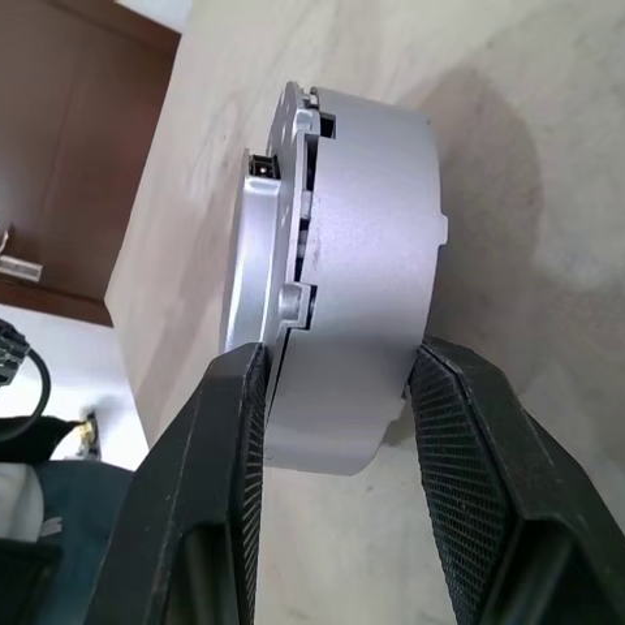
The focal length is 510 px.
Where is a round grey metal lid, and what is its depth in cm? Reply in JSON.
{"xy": [341, 224], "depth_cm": 9.0}
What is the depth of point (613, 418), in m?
0.087
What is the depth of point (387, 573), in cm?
12.7
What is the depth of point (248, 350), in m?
0.092
